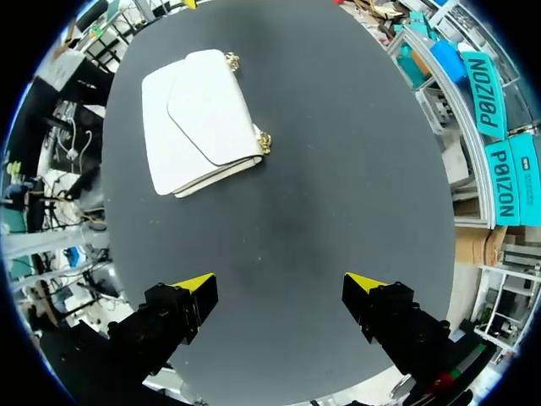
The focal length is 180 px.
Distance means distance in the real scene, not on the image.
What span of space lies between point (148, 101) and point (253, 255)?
0.856 ft

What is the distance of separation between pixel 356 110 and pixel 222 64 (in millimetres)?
219

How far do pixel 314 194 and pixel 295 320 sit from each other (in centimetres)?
18.9

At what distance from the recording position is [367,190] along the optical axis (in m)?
0.24

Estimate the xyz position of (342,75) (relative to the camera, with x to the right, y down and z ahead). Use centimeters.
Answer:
(11.7, -24.6, 24.5)

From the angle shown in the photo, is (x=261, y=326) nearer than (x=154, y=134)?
No

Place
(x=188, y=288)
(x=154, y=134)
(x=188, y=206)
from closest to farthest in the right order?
(x=188, y=288) → (x=154, y=134) → (x=188, y=206)

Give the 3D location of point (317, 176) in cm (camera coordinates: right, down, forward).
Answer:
(5.2, -4.6, 23.7)

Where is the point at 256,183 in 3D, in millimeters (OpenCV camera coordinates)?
(-30, -35, 232)

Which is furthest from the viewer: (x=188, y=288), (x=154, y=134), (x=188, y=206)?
(x=188, y=206)

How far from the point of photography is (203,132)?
0.17 m

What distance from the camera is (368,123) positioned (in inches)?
9.67

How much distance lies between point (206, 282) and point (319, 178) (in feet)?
0.63

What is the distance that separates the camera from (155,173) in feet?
0.55

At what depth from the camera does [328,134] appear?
0.786 ft

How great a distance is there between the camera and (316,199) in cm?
23.7

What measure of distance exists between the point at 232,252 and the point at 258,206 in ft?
0.23

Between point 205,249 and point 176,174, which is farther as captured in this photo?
point 205,249

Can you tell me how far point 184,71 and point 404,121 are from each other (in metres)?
0.38

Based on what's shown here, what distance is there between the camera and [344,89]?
0.24m

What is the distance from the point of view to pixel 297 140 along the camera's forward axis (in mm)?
236

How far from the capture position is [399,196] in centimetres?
24.7
